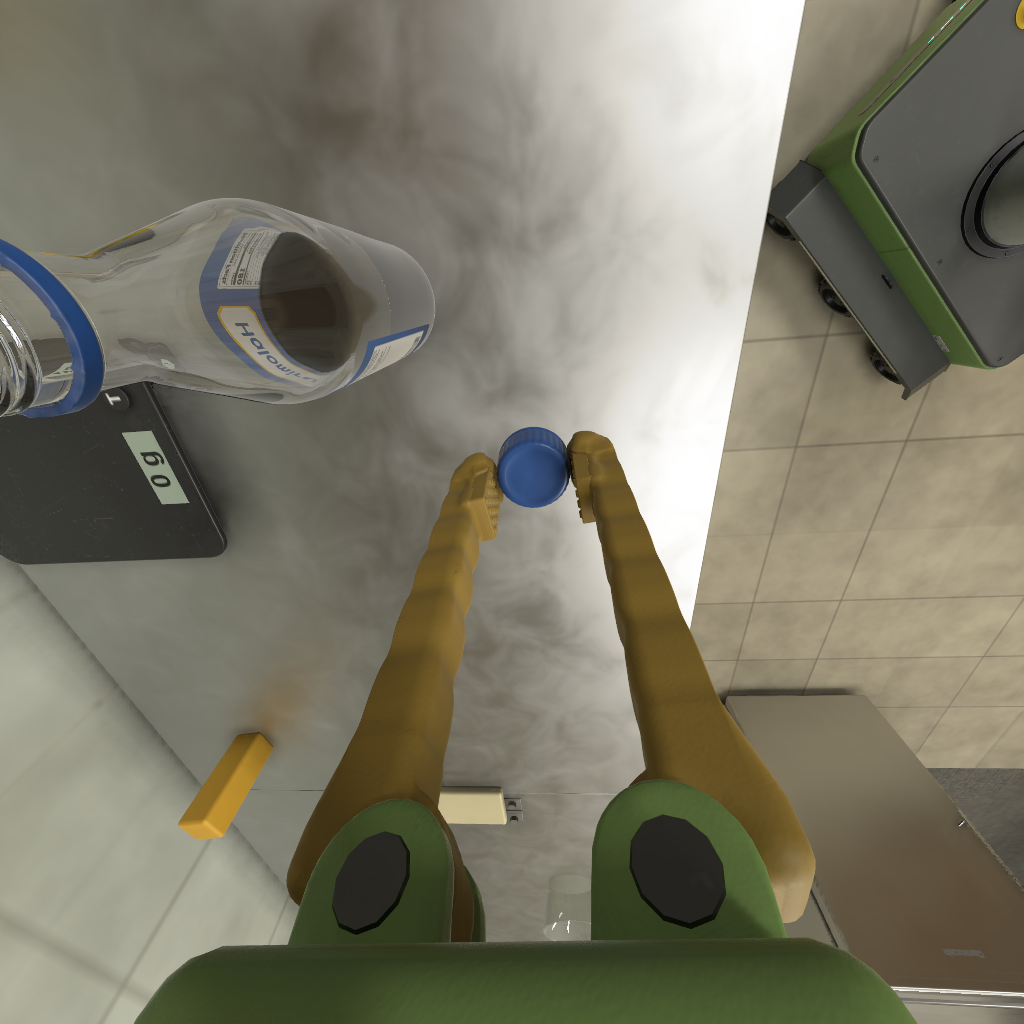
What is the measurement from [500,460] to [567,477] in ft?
0.093

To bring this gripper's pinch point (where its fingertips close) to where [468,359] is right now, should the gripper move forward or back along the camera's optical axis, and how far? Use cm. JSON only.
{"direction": "forward", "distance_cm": 10.3}

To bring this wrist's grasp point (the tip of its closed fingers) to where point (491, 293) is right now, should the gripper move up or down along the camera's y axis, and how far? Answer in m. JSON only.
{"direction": "up", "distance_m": 0.123}

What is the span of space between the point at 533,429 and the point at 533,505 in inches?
1.27

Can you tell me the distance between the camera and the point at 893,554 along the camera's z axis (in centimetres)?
134.4

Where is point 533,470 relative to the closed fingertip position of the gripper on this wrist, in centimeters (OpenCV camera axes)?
(-0.1, 0.0, -1.0)

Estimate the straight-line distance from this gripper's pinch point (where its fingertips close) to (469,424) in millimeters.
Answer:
140

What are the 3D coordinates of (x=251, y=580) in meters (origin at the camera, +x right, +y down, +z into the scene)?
(-0.251, 0.066, 0.382)

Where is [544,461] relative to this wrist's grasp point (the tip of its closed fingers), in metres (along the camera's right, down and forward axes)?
(0.004, -0.003, -0.012)

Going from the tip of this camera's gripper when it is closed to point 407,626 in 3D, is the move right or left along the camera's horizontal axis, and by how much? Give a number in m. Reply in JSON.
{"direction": "left", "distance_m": 0.033}

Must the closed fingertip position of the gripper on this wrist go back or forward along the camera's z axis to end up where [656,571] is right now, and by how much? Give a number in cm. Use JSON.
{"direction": "back", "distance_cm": 8.6}

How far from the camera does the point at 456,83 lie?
8.23 inches

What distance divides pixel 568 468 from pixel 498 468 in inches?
1.13

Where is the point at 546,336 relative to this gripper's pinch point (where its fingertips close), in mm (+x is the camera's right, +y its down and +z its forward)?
(13, -100, 93)

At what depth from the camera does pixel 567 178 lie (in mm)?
226

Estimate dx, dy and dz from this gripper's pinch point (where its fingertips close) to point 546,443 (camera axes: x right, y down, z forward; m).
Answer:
(0.004, -0.010, -0.015)

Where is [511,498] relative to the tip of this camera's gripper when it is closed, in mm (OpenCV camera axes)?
(-10, 12, -3)

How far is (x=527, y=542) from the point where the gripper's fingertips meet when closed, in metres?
0.179

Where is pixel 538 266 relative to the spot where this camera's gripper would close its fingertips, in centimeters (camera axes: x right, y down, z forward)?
(0.7, -13.5, 7.4)

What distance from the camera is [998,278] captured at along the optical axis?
0.762 m
